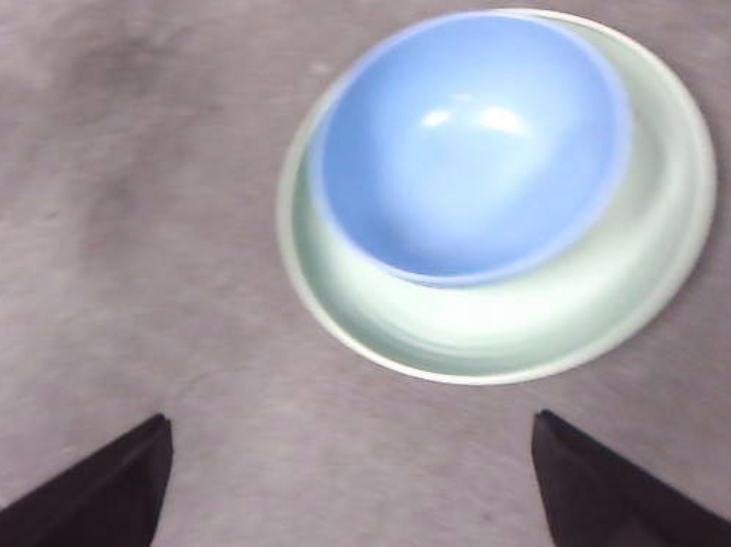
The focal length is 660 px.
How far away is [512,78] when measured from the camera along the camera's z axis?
0.336 meters

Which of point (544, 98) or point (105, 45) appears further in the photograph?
point (105, 45)

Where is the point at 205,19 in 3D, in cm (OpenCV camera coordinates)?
(-10.8, -17.1, 44.2)

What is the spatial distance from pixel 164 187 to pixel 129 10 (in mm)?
154

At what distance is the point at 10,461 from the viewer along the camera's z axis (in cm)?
35.7

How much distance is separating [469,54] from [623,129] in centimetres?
9.1

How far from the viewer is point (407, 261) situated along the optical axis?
1.039 feet

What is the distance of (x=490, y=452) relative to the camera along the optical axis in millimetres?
299

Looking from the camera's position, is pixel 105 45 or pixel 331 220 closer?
pixel 331 220

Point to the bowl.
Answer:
(464, 148)

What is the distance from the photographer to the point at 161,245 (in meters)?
0.384

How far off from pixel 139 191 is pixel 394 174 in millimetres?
163

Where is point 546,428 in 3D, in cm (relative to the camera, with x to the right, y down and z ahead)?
(3.1, 2.7, 11.5)

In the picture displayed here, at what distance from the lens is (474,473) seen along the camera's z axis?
298mm

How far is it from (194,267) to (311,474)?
13.6cm

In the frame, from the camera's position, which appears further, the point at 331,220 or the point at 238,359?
the point at 238,359

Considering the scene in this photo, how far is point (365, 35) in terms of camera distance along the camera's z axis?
404 mm

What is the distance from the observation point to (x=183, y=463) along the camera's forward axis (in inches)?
13.09
